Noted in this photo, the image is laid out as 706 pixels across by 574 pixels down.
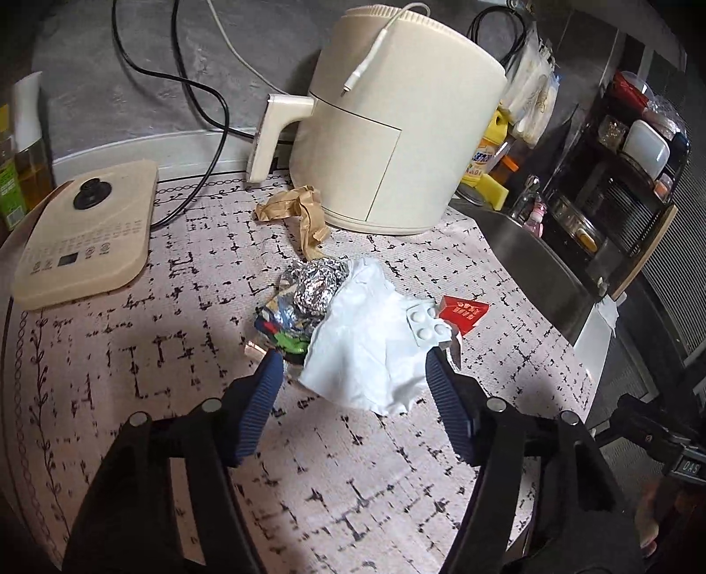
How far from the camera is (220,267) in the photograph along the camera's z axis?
0.23 meters

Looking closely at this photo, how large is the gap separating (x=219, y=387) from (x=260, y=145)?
252 millimetres

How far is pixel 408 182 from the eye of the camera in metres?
0.27

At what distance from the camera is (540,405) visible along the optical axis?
0.740ft

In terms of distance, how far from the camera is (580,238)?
0.49m

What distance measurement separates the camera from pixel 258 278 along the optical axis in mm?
234

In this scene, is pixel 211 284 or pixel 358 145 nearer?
pixel 211 284

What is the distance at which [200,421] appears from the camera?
0.07 meters

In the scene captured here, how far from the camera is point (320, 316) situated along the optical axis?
176 millimetres

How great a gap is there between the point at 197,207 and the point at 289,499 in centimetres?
30.6

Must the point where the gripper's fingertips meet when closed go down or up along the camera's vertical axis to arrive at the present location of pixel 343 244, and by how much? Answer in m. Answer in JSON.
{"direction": "up", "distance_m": 0.078}

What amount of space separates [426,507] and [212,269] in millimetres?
263

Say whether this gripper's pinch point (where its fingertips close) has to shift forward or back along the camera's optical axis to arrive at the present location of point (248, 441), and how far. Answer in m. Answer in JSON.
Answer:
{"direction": "back", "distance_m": 0.060}

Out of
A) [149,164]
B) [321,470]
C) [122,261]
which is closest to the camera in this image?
[321,470]

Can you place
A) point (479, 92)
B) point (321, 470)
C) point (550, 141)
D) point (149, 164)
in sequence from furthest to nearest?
1. point (550, 141)
2. point (149, 164)
3. point (479, 92)
4. point (321, 470)

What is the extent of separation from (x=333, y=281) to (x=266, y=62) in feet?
1.16

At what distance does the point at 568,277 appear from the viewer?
51.3cm

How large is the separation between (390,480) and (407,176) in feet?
0.90

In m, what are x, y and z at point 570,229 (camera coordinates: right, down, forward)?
(0.553, -0.136, 0.516)

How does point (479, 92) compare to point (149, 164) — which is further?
point (149, 164)

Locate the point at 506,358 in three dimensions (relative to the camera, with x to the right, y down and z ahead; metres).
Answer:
(0.171, 0.084, 0.259)

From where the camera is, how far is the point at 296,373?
0.19 meters

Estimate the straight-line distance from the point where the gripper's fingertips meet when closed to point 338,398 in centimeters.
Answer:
6.4

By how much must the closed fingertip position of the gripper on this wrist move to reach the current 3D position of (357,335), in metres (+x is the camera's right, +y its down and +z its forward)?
(0.004, 0.003, 0.064)

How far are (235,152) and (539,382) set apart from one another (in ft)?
1.74

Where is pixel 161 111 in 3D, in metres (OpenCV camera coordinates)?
(-0.274, -0.246, 0.255)
